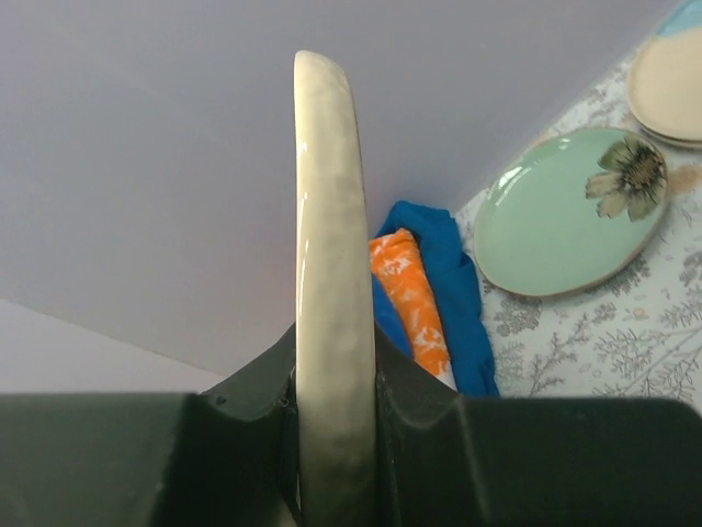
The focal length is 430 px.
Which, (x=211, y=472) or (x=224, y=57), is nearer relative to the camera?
(x=211, y=472)

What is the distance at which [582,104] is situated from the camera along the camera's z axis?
0.507m

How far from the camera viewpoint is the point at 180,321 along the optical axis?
0.694m

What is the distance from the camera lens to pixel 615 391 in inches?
13.63

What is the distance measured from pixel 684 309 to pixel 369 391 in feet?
1.202

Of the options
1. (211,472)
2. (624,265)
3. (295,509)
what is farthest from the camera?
(624,265)

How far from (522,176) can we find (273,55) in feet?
1.030

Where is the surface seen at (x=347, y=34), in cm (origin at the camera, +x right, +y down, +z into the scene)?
(0.5, -25.1, 46.1)

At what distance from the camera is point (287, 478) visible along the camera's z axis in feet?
0.214

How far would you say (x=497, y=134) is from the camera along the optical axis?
0.556 metres

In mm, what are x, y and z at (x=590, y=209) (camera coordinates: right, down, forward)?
(250, -59, 429)

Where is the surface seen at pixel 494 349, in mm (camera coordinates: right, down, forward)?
(159, 86, 450)

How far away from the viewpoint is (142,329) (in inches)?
27.30

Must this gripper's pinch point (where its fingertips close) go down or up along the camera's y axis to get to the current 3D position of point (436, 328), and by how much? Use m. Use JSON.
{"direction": "down", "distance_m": 0.047}

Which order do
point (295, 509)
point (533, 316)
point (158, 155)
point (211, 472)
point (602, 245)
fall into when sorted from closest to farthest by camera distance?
point (211, 472) < point (295, 509) < point (602, 245) < point (533, 316) < point (158, 155)

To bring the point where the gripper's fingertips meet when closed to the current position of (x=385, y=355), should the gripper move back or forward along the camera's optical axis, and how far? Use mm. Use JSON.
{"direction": "back", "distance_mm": 50}

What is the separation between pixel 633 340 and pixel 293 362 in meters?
0.364

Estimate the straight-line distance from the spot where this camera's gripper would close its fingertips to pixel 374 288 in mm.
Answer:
377

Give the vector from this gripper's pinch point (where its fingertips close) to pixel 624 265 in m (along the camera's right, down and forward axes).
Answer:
(0.244, -0.020, 0.216)

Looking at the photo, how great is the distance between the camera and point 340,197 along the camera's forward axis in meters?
0.094

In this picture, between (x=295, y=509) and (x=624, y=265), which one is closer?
(x=295, y=509)

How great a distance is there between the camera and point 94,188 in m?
0.533

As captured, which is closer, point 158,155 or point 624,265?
point 624,265

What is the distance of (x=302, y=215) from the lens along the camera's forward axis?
3.64 inches

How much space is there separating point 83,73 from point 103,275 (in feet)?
0.919

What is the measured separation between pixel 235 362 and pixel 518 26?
0.661 metres

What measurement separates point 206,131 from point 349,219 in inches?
18.54
